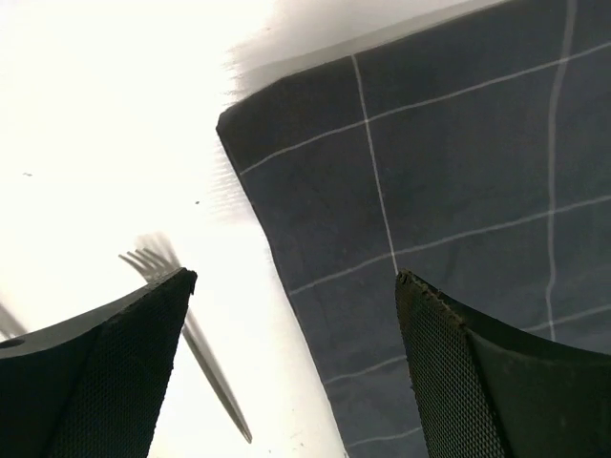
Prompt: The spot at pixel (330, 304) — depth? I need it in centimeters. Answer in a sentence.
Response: The estimated depth of the spot at pixel (330, 304) from the camera is 25.5 centimeters.

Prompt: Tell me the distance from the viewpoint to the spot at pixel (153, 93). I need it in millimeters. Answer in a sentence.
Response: The range from the camera to the spot at pixel (153, 93) is 199 millimeters.

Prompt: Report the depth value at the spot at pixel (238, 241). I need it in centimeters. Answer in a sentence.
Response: Seen from the camera, the spot at pixel (238, 241) lies at a depth of 24.3 centimeters.

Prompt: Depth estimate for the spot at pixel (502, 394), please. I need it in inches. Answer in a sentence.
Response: The distance from the camera to the spot at pixel (502, 394) is 2.7 inches.

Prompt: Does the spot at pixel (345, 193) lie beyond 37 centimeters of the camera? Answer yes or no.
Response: no

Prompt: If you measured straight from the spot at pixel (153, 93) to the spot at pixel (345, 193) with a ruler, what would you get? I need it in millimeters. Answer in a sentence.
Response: The straight-line distance between the spot at pixel (153, 93) and the spot at pixel (345, 193) is 119 millimeters.

